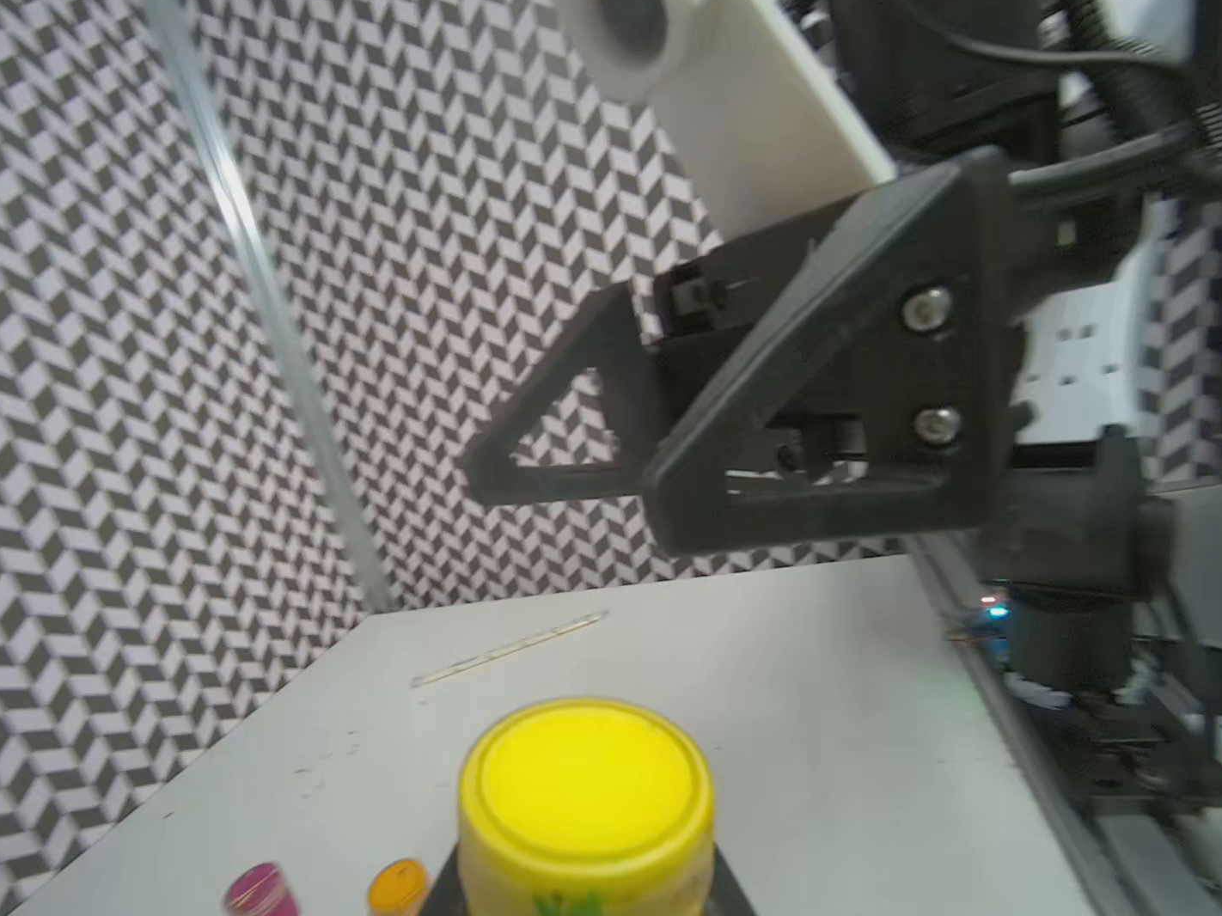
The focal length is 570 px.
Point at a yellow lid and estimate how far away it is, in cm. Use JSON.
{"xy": [587, 775], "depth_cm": 7.4}
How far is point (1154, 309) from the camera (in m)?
0.515
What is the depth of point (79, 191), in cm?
56.9
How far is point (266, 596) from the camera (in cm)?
71.8
